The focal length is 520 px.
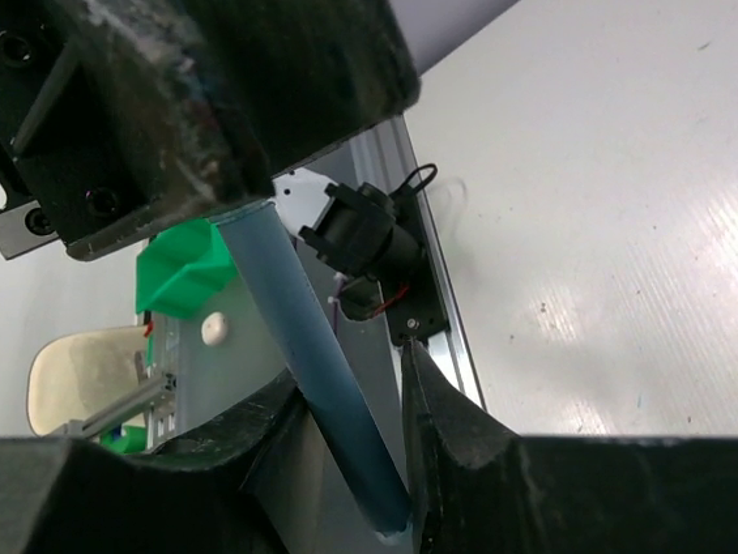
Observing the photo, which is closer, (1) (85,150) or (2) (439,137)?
(1) (85,150)

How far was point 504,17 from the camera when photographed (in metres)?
0.64

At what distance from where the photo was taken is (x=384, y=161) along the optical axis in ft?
2.28

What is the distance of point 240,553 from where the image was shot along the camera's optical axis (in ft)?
0.21

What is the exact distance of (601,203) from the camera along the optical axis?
475 mm

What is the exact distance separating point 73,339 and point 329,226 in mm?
1220

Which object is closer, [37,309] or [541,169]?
[541,169]

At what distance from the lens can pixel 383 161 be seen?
2.286ft

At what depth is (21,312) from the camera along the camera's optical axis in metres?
2.35

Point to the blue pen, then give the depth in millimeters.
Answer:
(316,353), 99 millimeters

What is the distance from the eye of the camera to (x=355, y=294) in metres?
0.63

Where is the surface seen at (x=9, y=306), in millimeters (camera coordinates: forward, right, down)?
(2338, -1618, 132)

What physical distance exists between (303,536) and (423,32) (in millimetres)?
696

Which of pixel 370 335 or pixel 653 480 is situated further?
pixel 370 335

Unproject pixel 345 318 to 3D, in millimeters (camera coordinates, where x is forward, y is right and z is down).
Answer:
(642, -29, 51)

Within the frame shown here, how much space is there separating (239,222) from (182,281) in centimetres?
75.8

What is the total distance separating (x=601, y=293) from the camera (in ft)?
1.47

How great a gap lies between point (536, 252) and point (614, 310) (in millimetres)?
98
